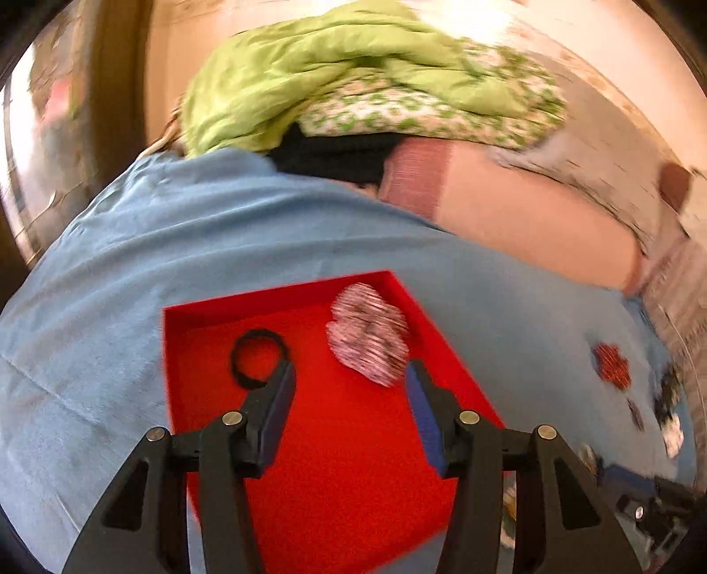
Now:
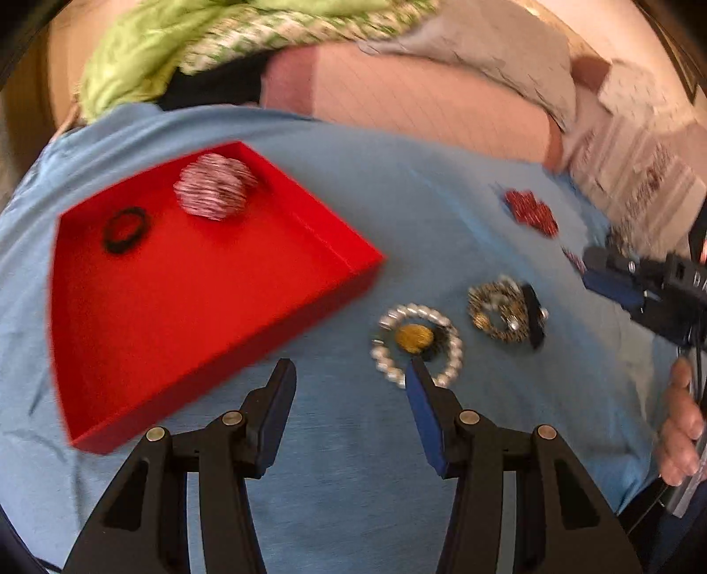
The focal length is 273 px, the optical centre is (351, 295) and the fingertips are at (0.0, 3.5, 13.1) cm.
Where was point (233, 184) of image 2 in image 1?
[399, 349]
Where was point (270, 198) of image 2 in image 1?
[420, 355]
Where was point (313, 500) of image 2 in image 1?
out of view
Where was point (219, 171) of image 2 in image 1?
[380, 322]
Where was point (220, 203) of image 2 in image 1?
[386, 372]
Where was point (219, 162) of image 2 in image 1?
[376, 305]
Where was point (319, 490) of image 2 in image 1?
out of view
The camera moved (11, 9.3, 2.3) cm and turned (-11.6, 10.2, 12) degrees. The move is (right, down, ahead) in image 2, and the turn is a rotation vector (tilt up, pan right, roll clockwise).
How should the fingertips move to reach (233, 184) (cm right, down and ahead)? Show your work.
Match in image 1: (399, 349)
Lens distortion: too large to triangulate
Depth by eye ≈ 21.1 cm
Right of the camera ≈ -10.5 cm
Down from the camera ≈ -9.8 cm
From the fingertips = (right, down, depth) - fingertips = (-10.5, -9.8, 21.1) - (0.0, 3.5, 13.1) = (-10.5, -13.3, 8.0) cm
Would the fingertips close on that exact spot? no
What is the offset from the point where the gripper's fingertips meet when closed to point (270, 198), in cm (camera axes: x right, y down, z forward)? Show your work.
Match in image 1: (420, 355)
Lens distortion: too large to triangulate
Depth by eye ≈ 25.5 cm
Right of the camera ≈ -8.3 cm
Down from the camera ≈ -9.9 cm
From the fingertips = (right, down, depth) - fingertips = (-8.3, -9.9, 25.5) - (0.0, 3.5, 13.1) = (-8.3, -13.4, 12.4) cm
Would the fingertips close on that exact spot? no
